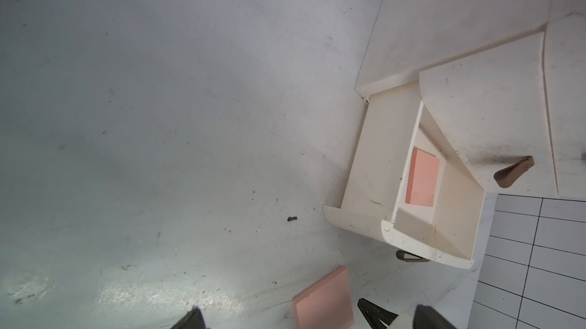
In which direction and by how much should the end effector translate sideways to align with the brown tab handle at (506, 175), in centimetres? right: 20.8
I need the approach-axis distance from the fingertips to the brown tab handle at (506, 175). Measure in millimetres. 145
